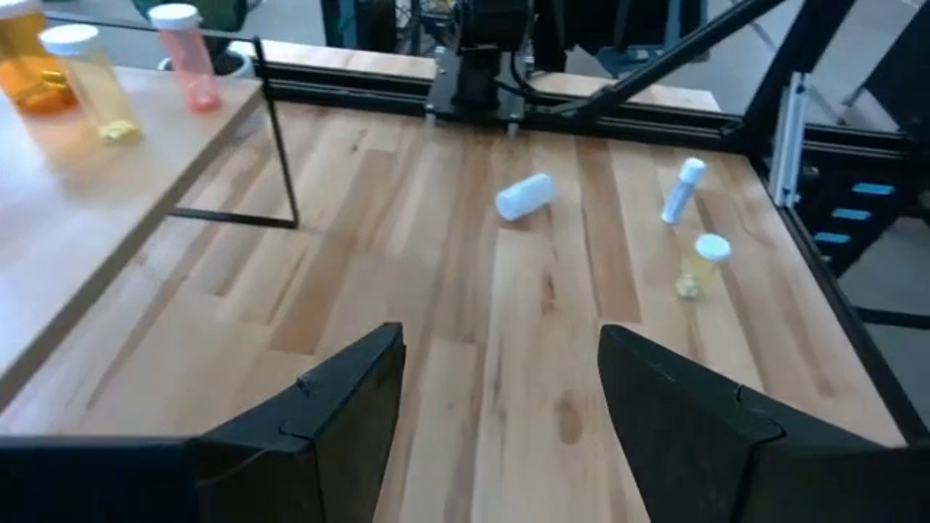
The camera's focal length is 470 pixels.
Relative to the end effector, the pink bottle near (x=192, y=73) falls on the left.
The lateral correction needed for the small vial near (x=712, y=246) is to the right.
Looking through the wrist camera, the vertical separation between the gripper's forward line and the pink bottle near (x=192, y=73) is seven centimetres up.
The approach depth from the fingertips to the small vial near (x=712, y=246) is about twenty-eight centimetres.
Looking down the gripper's axis, the fingertips are behind the pink bottle near (x=192, y=73) by twenty-four centimetres.
